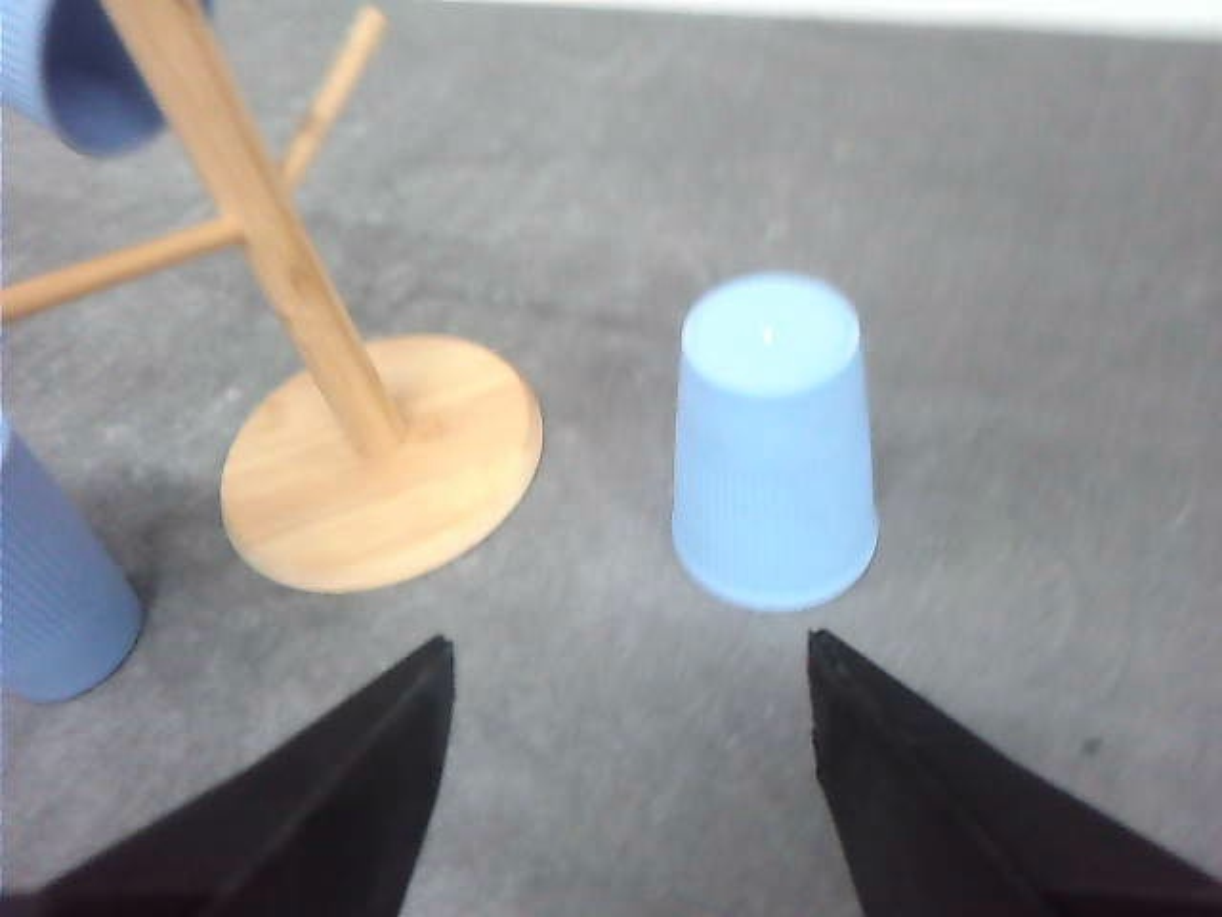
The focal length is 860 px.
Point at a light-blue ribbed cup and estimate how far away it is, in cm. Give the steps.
Pixel: (774, 524)
Edges: (775, 274), (775, 610)
Size in pixels = 610 - 274 = 336 px
Real size ~ 12.6 cm
Distance from the camera = focal length * real size / size in pixels = 860 * 12.6 / 336 = 32.2 cm
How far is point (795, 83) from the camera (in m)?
0.59
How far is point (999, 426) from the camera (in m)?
0.38
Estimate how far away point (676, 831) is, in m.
0.28
